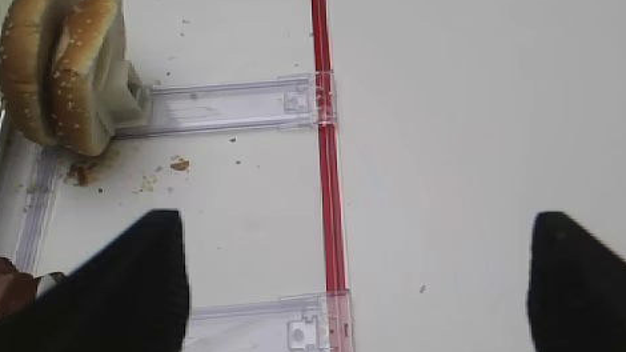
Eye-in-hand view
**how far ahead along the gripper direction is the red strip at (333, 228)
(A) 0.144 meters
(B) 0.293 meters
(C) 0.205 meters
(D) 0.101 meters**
(C) 0.205 meters

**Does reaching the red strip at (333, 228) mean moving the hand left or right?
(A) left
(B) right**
(A) left

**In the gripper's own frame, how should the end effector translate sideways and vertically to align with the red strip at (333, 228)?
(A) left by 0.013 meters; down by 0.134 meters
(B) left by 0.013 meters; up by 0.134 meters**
(A) left by 0.013 meters; down by 0.134 meters

